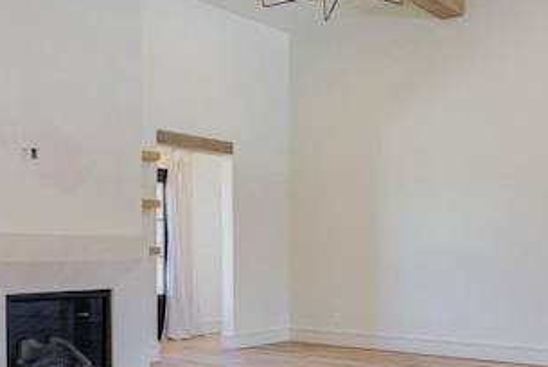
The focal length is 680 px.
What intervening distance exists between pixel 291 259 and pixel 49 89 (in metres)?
3.78

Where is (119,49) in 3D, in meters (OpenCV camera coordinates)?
(-1.25, -1.07, 5.61)

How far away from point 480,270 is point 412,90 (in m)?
2.01

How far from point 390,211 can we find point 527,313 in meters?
1.77

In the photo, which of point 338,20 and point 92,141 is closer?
point 92,141

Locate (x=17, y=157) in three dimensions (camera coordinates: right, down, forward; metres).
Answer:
(-1.84, -0.18, 4.89)

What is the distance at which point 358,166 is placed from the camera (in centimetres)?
760

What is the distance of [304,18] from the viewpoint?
763cm

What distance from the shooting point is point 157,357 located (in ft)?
21.2

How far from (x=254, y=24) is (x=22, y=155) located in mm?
3693

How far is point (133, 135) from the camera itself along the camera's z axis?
5653 millimetres

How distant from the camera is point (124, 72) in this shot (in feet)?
18.5

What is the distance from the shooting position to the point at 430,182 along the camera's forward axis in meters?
7.03

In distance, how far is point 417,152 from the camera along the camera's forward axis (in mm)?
7156

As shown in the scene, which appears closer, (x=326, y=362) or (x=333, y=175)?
(x=326, y=362)

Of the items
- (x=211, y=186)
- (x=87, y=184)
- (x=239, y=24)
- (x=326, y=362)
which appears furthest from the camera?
(x=211, y=186)

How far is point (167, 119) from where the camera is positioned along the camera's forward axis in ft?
22.3

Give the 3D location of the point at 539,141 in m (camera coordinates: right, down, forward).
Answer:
(2.45, -0.38, 6.34)

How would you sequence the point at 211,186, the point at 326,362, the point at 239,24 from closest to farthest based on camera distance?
the point at 326,362 → the point at 239,24 → the point at 211,186

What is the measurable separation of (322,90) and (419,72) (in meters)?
1.22

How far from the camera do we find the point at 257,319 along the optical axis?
298 inches

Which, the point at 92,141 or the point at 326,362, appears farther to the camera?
the point at 326,362

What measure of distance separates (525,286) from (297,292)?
2.66 meters
